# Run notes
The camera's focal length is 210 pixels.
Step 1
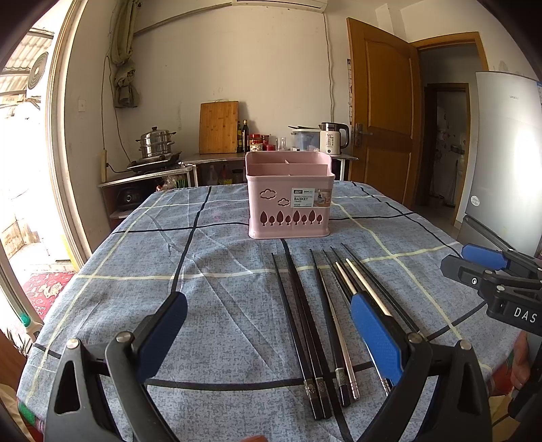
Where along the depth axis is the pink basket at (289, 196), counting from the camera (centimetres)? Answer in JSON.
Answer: {"answer_cm": 33.2}
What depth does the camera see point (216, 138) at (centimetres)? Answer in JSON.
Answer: {"answer_cm": 148.2}
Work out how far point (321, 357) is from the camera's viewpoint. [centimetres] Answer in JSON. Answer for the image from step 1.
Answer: {"answer_cm": 16.2}
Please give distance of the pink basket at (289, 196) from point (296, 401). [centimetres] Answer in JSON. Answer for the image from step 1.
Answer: {"answer_cm": 28.3}
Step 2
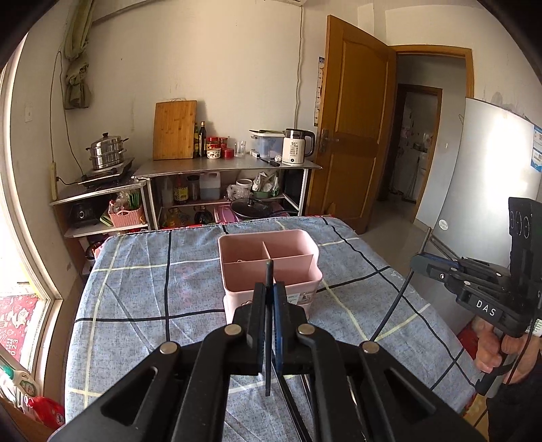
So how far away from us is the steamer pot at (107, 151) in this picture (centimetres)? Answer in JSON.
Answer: {"answer_cm": 91.0}
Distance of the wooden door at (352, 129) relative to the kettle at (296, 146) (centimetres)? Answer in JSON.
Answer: {"answer_cm": 56.7}
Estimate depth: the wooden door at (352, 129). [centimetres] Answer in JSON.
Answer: {"answer_cm": 138.0}
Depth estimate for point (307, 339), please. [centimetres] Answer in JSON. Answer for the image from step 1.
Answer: {"answer_cm": 18.1}
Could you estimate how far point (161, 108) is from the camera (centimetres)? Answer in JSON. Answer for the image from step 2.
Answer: {"answer_cm": 114.3}
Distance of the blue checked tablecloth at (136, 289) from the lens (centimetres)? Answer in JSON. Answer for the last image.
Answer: {"answer_cm": 36.6}
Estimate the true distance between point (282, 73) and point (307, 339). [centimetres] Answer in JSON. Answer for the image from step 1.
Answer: {"answer_cm": 184.6}
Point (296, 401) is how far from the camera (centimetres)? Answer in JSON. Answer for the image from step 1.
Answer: {"answer_cm": 12.4}
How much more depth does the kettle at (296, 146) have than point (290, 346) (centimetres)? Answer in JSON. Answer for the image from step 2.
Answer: {"answer_cm": 114.8}
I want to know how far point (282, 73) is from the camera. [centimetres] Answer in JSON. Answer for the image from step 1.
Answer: {"answer_cm": 135.6}
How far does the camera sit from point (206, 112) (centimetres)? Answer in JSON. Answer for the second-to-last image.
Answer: {"answer_cm": 140.3}
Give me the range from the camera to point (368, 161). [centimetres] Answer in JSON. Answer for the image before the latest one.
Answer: {"answer_cm": 143.6}
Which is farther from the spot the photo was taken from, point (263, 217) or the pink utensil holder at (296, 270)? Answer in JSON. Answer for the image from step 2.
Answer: {"answer": "point (263, 217)"}
